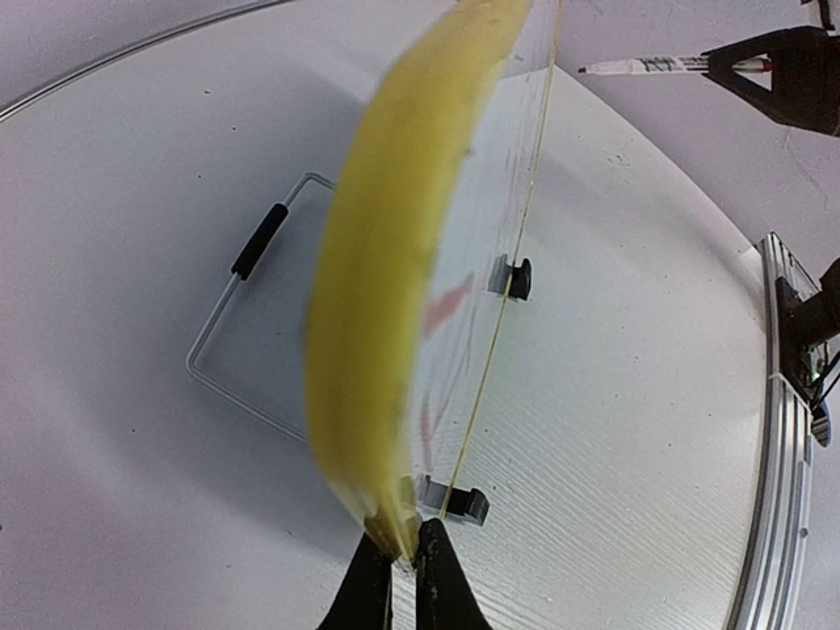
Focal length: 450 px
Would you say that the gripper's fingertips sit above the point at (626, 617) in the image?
yes

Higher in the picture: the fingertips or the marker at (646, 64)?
the marker at (646, 64)

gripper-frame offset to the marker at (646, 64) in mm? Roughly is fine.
right: 140 mm / up: 125 mm / forward: 193 mm

